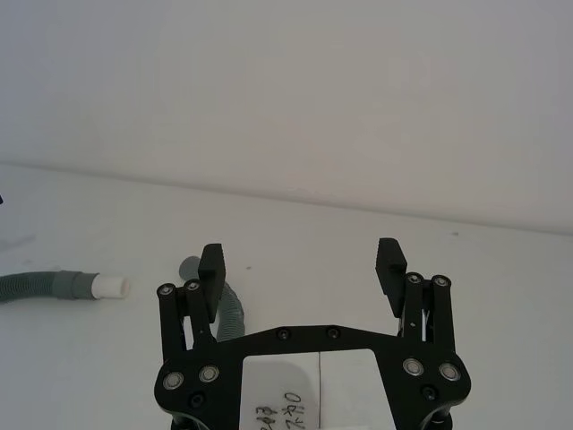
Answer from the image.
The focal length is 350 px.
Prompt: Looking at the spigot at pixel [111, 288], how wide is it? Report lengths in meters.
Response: About 0.023 meters across.

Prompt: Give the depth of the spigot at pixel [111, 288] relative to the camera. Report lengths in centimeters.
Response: Somewhere near 33.9 centimeters.

